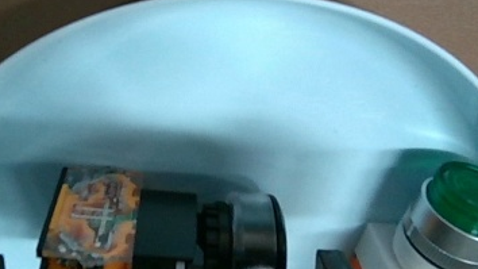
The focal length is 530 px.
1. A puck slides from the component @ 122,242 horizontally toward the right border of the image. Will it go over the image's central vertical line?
Yes
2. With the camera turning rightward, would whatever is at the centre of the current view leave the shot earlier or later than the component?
Later
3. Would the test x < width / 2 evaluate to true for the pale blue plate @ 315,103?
No
